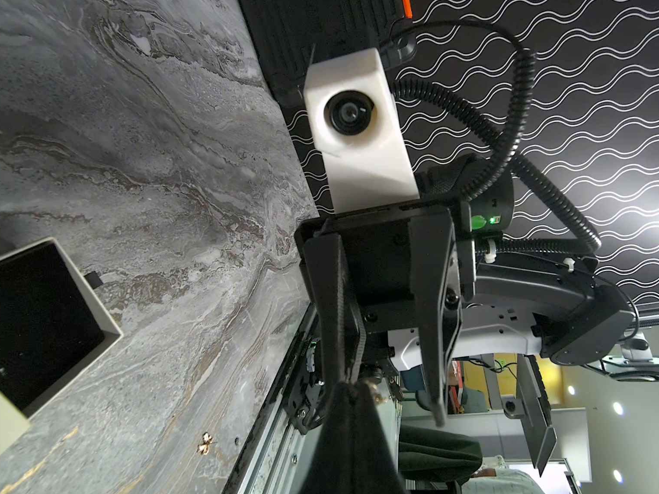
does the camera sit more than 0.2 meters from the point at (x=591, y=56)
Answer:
Yes
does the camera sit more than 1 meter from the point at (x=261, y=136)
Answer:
No
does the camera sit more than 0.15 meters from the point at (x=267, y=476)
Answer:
Yes
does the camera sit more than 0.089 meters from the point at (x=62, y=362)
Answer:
Yes
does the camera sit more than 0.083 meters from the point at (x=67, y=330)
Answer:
Yes
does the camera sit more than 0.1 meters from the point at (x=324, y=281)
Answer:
Yes
